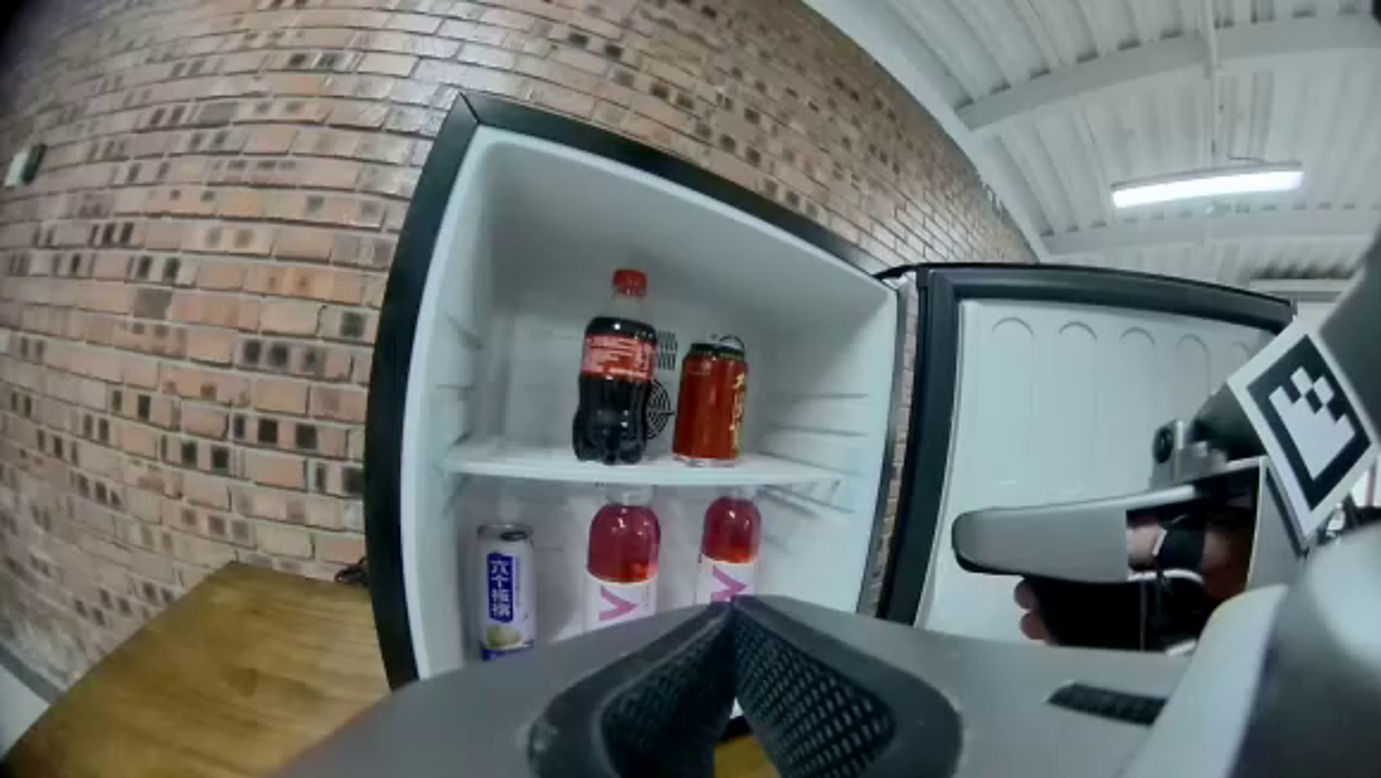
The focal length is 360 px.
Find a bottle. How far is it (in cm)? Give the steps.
Position in the image: (616, 342)
Endpoints: (580, 362), (651, 370)
Apparent span = sqrt((651 - 580)^2 + (370 - 362)^2) = 71 px
True span: about 5.5 cm
Distance = focal length * true span / apparent span = 360 * 5.5 / 71 = 27.9 cm
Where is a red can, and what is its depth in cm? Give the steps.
Position in the image: (711, 387)
Endpoints: (678, 396), (742, 404)
Apparent span = sqrt((742 - 678)^2 + (404 - 396)^2) = 64 px
True span: about 5.9 cm
Distance = focal length * true span / apparent span = 360 * 5.9 / 64 = 33.2 cm
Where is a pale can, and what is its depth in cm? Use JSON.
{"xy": [506, 550], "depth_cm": 25.1}
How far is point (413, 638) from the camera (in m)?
0.149
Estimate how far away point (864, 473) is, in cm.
34.4
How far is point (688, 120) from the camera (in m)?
0.622
